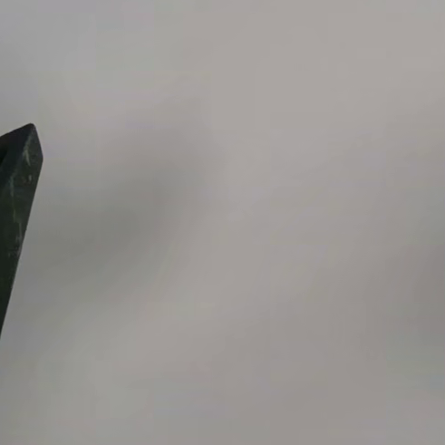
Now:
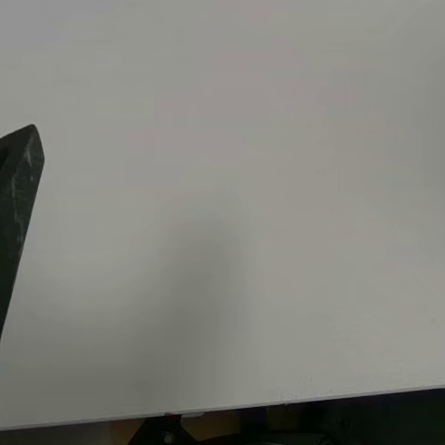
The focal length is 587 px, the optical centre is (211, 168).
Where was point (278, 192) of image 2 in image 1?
[274, 376]
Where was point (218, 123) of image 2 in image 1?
[205, 319]
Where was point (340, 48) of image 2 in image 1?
[297, 214]
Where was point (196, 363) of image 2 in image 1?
out of view
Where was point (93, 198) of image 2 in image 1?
[120, 413]
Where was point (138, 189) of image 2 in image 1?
[154, 397]
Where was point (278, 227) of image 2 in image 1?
[282, 408]
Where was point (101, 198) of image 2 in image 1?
[125, 411]
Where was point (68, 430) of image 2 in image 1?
out of view
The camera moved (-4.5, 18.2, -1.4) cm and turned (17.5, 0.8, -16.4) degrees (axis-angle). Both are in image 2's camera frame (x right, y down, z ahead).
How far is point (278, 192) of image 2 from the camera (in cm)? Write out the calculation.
In image 1: (274, 376)
Lens distortion: small
With the camera's turn undone = (274, 376) rotated by (-17.5, -0.8, 16.4) degrees = (175, 618)
Disparity in y = 618 - 192 = 426 px
Pixels from centre = 618 - 168 = 450 px
Depth = (focal length * move down - pixels from centre * move ahead) / disparity = (587 * 18.2 - 450 * (-1.4)) / 426 = (10683.4 - (-630)) / 426 = 11313.4 / 426 = 26.6 cm
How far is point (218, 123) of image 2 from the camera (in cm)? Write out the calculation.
In image 1: (205, 319)
Lens distortion: small
With the camera's turn undone = (205, 319) rotated by (-17.5, -0.8, 16.4) degrees = (119, 520)
Disparity in y = 520 - 123 = 397 px
Pixels from centre = 520 - 168 = 352 px
Depth = (focal length * move down - pixels from centre * move ahead) / disparity = (587 * 18.2 - 352 * (-1.4)) / 397 = (10683.4 - (-492.8)) / 397 = 11176.2 / 397 = 28.2 cm
